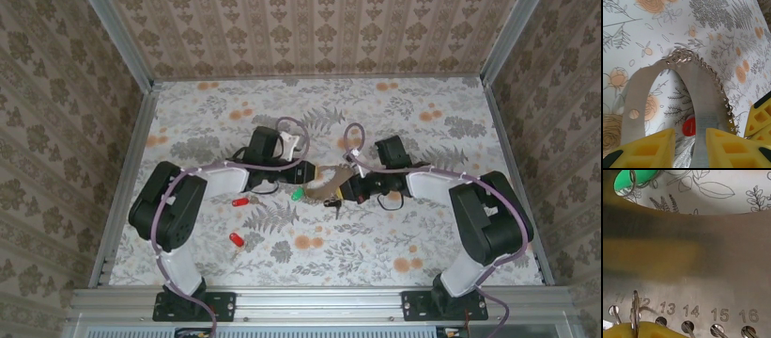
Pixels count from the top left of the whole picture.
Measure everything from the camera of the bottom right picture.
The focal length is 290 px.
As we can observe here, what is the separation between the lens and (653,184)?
0.17 m

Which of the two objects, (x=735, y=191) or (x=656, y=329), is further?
(x=735, y=191)

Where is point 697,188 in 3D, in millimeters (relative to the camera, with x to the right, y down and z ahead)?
(5, -36, 160)

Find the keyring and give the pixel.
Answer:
(635, 310)

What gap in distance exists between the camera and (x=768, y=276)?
0.13m

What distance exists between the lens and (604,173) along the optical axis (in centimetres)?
17.9

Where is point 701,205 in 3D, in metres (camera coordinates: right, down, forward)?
(0.008, -0.026, 0.158)

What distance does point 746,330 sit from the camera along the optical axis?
0.400ft

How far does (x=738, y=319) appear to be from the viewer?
0.13 meters

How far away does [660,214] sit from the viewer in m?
0.16

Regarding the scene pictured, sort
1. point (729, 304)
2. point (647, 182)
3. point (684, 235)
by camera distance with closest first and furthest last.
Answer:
point (729, 304) → point (684, 235) → point (647, 182)

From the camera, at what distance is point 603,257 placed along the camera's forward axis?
6.13 inches

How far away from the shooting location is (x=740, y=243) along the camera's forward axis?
13.9 centimetres

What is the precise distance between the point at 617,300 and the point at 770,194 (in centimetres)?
8.9

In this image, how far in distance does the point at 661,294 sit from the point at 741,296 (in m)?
0.04

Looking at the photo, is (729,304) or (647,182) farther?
(647,182)
